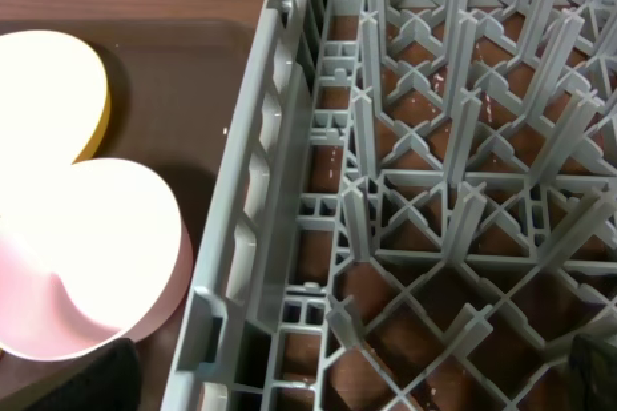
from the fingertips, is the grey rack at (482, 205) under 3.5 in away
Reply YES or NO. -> NO.
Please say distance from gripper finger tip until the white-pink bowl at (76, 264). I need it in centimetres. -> Close to 25.5 cm.
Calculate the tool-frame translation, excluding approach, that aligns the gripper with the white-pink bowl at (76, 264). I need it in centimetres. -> Move 17.6 cm left and 7.4 cm down.
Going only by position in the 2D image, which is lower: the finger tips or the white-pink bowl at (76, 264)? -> The finger tips are lower in the 2D image.
